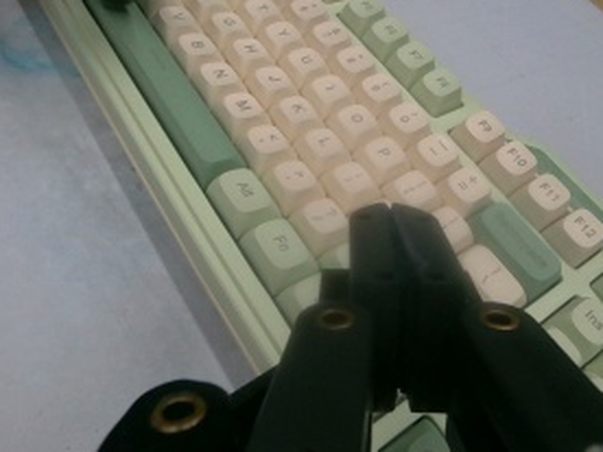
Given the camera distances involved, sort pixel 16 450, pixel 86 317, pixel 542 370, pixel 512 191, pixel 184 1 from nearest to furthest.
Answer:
pixel 542 370
pixel 16 450
pixel 86 317
pixel 512 191
pixel 184 1

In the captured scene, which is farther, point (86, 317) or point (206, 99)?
point (206, 99)

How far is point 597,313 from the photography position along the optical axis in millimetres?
150

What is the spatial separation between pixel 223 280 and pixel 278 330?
2.4 centimetres

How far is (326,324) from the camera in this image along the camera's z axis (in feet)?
0.237

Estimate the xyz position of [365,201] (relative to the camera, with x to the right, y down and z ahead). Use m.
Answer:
(0.023, -0.009, 0.169)

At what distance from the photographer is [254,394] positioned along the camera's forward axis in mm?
69

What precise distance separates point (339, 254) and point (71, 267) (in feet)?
0.297

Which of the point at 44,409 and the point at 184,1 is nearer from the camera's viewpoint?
the point at 44,409

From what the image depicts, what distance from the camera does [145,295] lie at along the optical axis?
16.6 centimetres

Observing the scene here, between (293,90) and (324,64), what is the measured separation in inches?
0.84

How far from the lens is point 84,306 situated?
0.161 meters

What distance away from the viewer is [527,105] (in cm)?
27.2

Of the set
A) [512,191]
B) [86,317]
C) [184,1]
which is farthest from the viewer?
[184,1]

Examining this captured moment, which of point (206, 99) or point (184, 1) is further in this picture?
point (184, 1)

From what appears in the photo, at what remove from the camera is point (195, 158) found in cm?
17.1

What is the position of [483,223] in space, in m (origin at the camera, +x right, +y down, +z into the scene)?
(0.066, -0.001, 0.166)

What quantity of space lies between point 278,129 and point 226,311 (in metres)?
0.070

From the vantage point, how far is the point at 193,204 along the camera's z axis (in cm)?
16.5

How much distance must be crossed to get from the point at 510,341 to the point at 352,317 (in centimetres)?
2.3

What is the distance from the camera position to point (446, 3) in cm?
32.2

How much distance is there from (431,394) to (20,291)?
13.8 centimetres

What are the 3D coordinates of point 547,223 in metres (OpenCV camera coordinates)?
(0.095, -0.001, 0.174)
